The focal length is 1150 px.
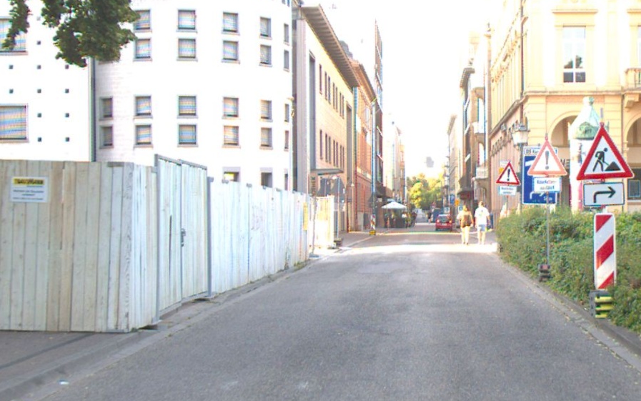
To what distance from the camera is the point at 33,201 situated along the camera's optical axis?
48.1 ft

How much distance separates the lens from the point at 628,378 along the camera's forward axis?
10.6m

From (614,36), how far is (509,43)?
12.2m

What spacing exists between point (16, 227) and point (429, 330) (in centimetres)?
524

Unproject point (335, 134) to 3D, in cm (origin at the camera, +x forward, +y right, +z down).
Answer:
(7677, 100, -421)

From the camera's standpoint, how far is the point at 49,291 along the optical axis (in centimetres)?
1462

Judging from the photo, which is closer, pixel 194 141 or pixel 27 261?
pixel 27 261

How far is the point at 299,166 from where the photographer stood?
59.6 m

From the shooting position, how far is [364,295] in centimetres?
2107

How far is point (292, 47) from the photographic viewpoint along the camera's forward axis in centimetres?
5661

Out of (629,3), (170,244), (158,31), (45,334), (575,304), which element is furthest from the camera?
(629,3)

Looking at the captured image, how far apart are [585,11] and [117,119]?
2405 centimetres

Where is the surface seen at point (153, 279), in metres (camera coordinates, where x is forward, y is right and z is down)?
(15.70, -2.21, 1.01)

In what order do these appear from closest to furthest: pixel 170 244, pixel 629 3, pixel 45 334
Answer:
pixel 45 334 < pixel 170 244 < pixel 629 3

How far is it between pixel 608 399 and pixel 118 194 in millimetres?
7300

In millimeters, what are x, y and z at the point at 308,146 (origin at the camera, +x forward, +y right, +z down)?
(59715, -607, -2616)

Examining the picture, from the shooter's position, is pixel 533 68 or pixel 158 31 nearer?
pixel 158 31

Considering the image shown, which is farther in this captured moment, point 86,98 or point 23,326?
point 86,98

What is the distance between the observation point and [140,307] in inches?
587

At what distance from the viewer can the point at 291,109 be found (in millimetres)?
50424

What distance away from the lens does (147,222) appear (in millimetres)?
15393

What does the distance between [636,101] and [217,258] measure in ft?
137

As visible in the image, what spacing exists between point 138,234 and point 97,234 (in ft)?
1.88
